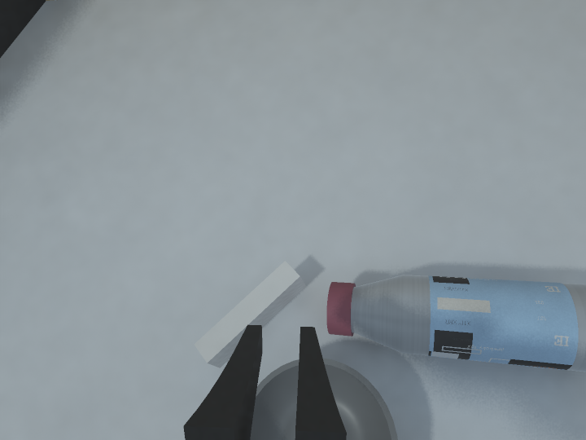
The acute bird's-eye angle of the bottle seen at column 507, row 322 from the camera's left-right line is 8 degrees.
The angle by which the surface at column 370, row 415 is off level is 54 degrees.
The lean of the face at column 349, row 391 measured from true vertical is 38 degrees.
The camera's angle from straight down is 31 degrees.
